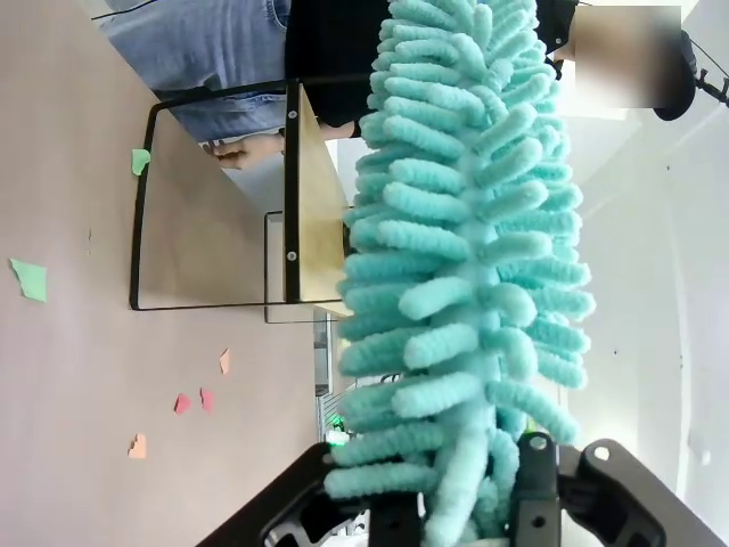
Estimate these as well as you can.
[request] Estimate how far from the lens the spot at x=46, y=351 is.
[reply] It's about 10.8 inches away.
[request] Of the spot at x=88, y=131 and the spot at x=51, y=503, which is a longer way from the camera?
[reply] I'd go with the spot at x=88, y=131.
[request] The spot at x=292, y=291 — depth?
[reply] Around 17.1 inches.
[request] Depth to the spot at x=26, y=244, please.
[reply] Around 10.0 inches.
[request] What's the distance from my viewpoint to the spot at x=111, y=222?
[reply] The spot at x=111, y=222 sits about 16.6 inches away.
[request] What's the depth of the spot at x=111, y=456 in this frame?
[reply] 14.1 inches from the camera.
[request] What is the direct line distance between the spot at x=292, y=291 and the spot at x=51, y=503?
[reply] About 12.7 inches.
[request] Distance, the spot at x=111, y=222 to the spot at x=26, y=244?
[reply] Approximately 6.8 inches.
